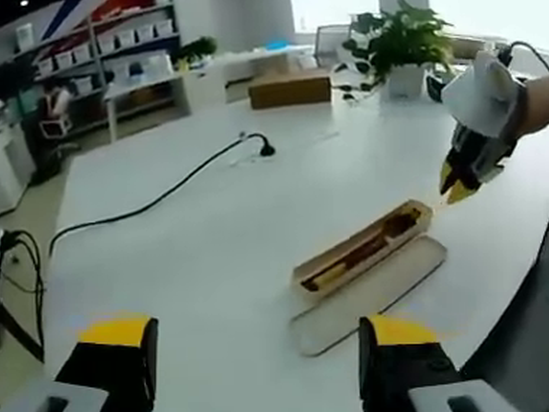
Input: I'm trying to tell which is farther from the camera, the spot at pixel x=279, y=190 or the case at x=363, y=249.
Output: The spot at pixel x=279, y=190
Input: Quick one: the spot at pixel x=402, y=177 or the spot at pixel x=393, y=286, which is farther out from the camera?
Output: The spot at pixel x=402, y=177
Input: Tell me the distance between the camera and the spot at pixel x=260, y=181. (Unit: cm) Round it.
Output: ~63 centimetres
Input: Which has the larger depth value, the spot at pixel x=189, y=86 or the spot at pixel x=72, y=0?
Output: The spot at pixel x=72, y=0
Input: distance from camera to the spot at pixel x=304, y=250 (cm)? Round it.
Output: ~44 centimetres
